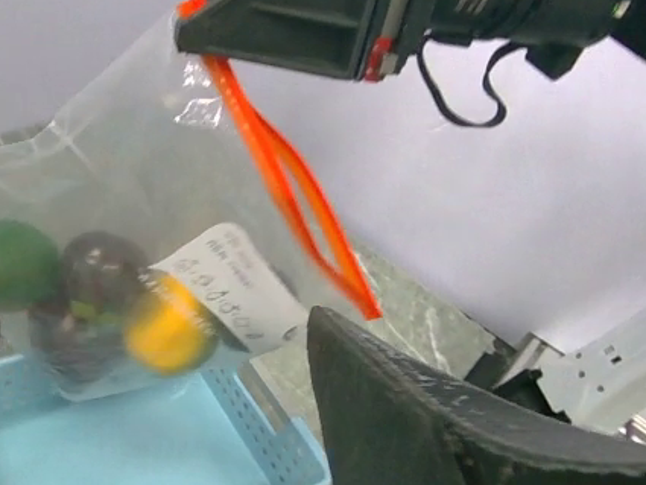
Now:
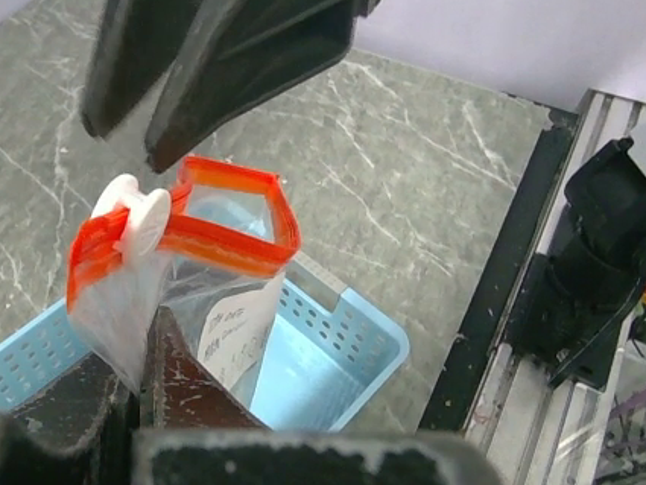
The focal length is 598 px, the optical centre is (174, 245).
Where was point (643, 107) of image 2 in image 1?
[564, 357]
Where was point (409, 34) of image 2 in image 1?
[399, 240]
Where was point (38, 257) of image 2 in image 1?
hidden
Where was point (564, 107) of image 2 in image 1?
[507, 340]
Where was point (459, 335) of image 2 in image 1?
out of view
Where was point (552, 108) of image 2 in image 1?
[497, 338]
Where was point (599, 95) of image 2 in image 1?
[536, 339]
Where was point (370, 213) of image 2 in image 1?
hidden
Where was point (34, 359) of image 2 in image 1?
[23, 388]
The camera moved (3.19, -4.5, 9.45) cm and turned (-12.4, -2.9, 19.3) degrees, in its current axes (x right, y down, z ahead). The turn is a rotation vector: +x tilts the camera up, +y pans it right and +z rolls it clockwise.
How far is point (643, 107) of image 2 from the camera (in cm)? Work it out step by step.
Same point in image 1: (564, 357)
Lens distortion: too large to triangulate
Depth by eye: about 67.3 cm
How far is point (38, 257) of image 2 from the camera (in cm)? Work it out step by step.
Same point in image 1: hidden, so can't triangulate
Depth by eye: about 59.0 cm
